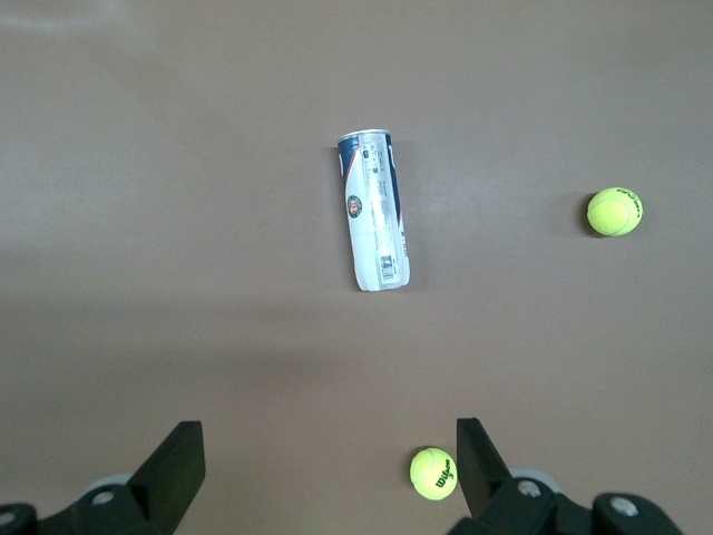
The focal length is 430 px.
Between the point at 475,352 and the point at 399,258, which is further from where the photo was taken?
the point at 475,352

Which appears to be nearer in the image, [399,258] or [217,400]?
[399,258]

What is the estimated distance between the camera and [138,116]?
629 mm

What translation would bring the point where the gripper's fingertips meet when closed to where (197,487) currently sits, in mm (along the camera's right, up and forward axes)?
(-45, -16, -15)

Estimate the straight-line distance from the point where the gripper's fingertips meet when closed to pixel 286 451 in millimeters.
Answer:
553

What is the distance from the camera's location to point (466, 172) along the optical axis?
630 millimetres

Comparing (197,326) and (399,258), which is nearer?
(399,258)

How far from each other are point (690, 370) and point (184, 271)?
30.55 inches

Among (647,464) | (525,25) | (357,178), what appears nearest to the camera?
(357,178)

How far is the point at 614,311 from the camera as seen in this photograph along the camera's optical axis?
640mm

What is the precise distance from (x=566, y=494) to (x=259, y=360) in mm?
516

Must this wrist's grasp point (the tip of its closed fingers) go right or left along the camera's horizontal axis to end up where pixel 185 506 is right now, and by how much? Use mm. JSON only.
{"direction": "left", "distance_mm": 43}

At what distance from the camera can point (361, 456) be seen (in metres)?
0.660

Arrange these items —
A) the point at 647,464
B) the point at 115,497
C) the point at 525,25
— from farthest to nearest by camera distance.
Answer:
1. the point at 647,464
2. the point at 525,25
3. the point at 115,497

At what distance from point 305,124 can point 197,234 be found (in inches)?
8.98

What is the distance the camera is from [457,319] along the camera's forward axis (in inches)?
25.37

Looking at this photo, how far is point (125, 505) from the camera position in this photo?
101mm

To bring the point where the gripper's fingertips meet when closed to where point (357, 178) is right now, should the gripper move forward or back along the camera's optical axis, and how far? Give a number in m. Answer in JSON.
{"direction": "forward", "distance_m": 0.401}

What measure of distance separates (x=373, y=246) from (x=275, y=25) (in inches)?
14.00

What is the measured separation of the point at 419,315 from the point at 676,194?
418 millimetres

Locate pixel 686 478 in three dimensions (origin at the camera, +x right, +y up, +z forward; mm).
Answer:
(502, -321, 656)

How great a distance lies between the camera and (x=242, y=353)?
2.137 feet

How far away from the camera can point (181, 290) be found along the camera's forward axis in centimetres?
64.6

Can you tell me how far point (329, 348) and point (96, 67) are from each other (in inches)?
21.12

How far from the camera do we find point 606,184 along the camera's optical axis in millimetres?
628

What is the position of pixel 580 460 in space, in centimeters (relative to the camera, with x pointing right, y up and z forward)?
(34.1, -29.4, 65.6)

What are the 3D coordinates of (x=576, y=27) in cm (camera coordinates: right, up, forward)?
(31.3, 34.8, 61.3)
